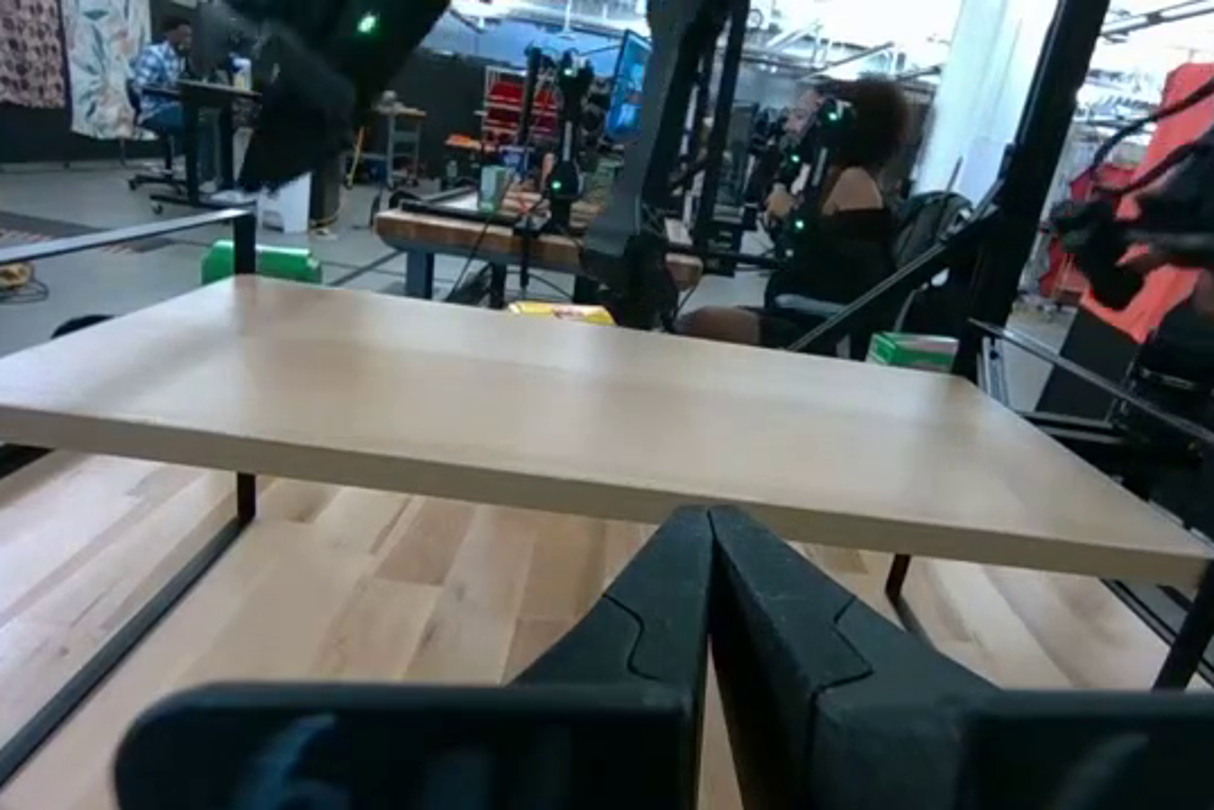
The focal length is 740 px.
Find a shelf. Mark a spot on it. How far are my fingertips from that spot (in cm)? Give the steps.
Where the fingertips would meet: at (715, 541), depth: about 11.0 cm
Shelf: at (552, 419), depth: about 26.3 cm
Forward = object depth - fingertip depth = 26.3 - 11.0 = 15.3 cm
Right of the fingertips: about -4.4 cm
Down from the fingertips: about -1.7 cm
Distance = sqrt(forward^2 + right^2 + down^2) = sqrt(15.3^2 + (-4.4)^2 + (-1.7)^2) = 16.0 cm
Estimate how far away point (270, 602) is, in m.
0.371
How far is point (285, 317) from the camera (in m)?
0.325
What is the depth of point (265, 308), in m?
0.331
